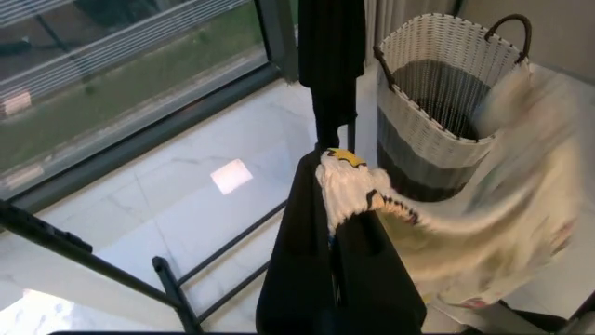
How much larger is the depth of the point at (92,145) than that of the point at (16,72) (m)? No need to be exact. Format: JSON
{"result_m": 0.26}

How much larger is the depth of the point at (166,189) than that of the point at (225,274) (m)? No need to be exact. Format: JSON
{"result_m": 0.23}

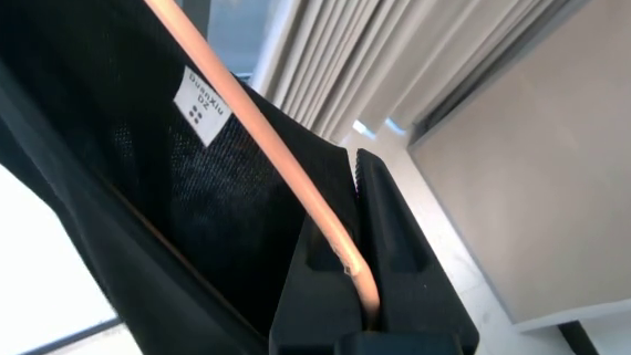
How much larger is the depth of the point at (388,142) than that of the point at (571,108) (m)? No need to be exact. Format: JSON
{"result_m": 0.46}

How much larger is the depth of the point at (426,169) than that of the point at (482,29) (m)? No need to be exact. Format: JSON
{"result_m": 0.37}

